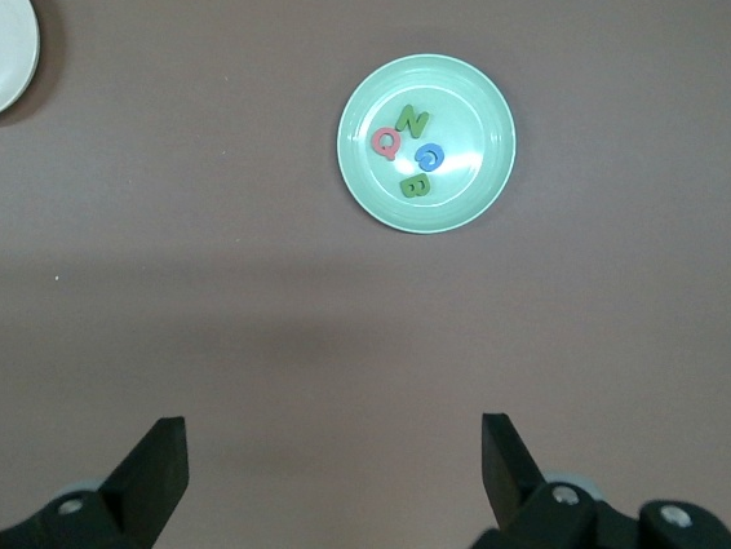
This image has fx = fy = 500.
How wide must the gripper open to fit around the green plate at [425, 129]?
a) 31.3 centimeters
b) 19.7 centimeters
b) 19.7 centimeters
